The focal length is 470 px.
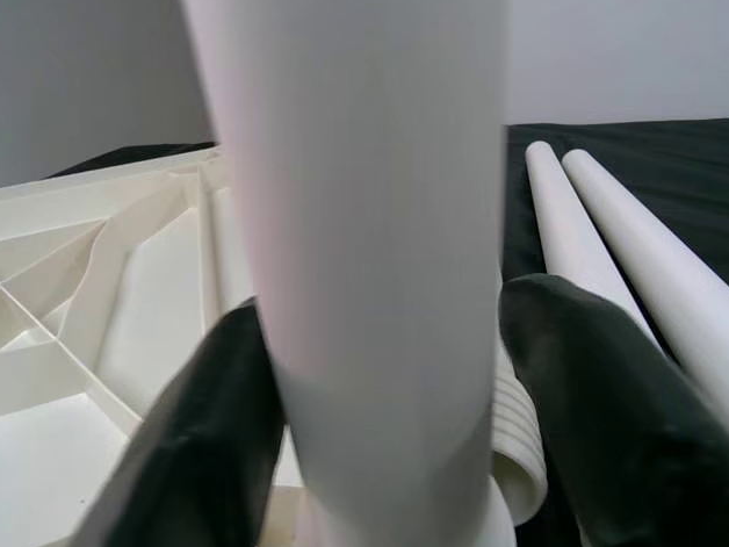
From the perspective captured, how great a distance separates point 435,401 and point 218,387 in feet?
0.10

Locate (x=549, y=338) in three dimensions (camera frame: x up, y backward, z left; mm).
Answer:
(-10, -70, -28)

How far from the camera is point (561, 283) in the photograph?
0.270 ft

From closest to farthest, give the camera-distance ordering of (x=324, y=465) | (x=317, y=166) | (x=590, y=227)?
(x=317, y=166), (x=324, y=465), (x=590, y=227)

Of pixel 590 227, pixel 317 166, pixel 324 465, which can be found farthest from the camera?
pixel 590 227

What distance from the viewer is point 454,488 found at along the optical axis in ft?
0.24

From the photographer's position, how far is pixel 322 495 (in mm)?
77

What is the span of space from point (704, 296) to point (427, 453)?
187mm

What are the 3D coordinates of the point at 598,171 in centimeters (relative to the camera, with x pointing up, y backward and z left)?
(7.3, -32.6, -16.7)

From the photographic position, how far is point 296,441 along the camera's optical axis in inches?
2.93

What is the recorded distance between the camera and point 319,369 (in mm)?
63

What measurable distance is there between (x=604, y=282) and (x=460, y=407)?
188 mm

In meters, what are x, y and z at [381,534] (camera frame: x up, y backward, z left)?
(-0.043, -0.075, -0.003)

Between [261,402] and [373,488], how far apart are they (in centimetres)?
2.3

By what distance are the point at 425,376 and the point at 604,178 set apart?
1.003ft

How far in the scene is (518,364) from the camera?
0.259 ft

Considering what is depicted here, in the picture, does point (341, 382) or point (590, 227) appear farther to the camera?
point (590, 227)

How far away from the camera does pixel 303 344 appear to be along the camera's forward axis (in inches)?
2.45

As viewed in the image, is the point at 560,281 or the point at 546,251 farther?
the point at 546,251

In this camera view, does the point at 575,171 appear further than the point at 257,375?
Yes

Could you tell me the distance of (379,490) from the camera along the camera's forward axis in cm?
7.2

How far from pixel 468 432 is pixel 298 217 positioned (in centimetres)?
4.2

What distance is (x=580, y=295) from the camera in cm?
7.7
